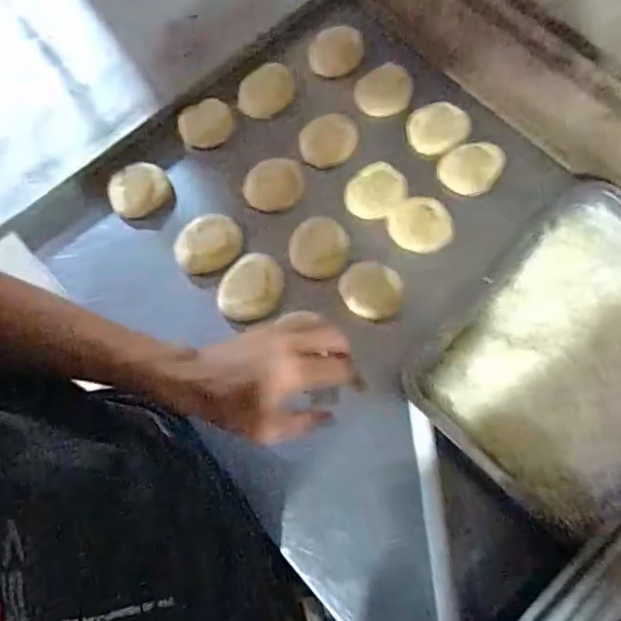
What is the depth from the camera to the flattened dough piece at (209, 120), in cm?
70.7
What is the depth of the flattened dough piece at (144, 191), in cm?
68.0
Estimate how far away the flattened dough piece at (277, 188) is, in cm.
68.5
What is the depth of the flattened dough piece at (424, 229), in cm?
65.0
